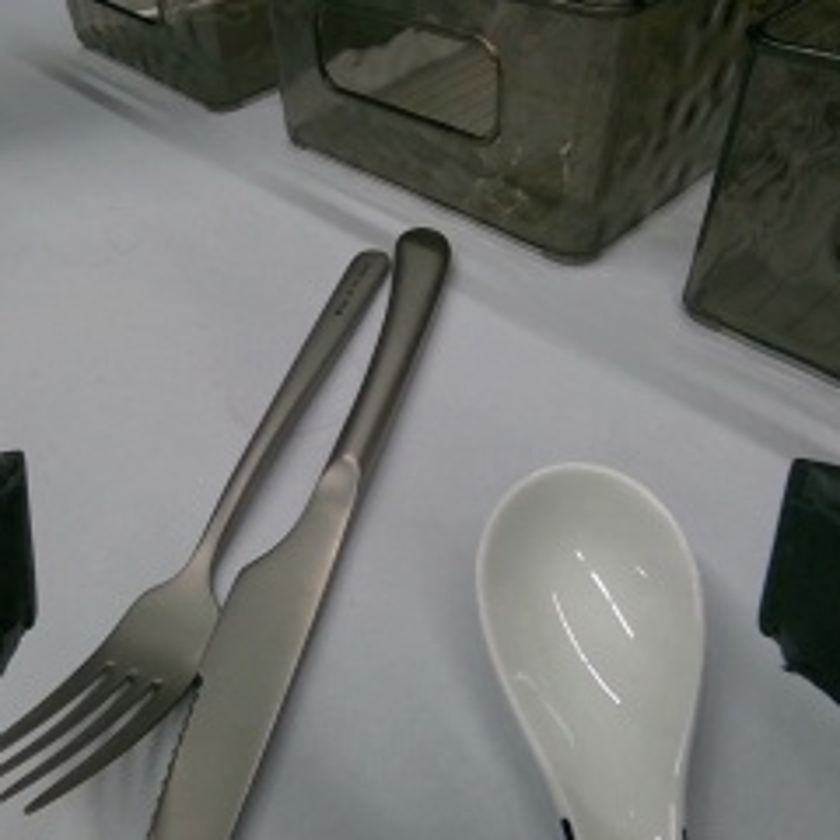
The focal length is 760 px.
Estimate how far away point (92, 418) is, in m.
0.217
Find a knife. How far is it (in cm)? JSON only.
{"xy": [250, 666], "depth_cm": 15.7}
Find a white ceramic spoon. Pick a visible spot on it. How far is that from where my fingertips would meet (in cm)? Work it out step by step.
Where the fingertips would meet: pixel (377, 464), depth ≈ 11.2 cm
White ceramic spoon: pixel (589, 575), depth ≈ 14.6 cm
Forward = object depth − fingertip depth = 14.6 − 11.2 = 3.4 cm
Right of the fingertips ≈ 4.4 cm
Down from the fingertips ≈ 2.3 cm
Total distance = √(forward² + right² + down²) = √(3.4² + 4.4² + 2.3²) = 6.0 cm
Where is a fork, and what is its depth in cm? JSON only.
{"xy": [120, 691], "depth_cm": 15.5}
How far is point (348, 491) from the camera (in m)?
0.186
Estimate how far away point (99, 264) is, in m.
0.273
